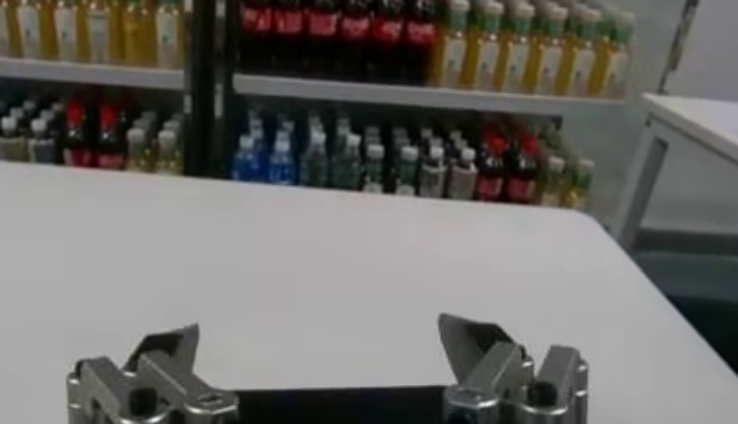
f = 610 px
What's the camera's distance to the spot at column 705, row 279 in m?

roughly 2.34 metres

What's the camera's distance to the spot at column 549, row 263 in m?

roughly 0.59 metres

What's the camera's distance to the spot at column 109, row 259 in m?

roughly 0.49 metres

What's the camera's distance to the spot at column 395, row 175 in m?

roughly 1.46 metres

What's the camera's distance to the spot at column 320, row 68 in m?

roughly 1.35 metres

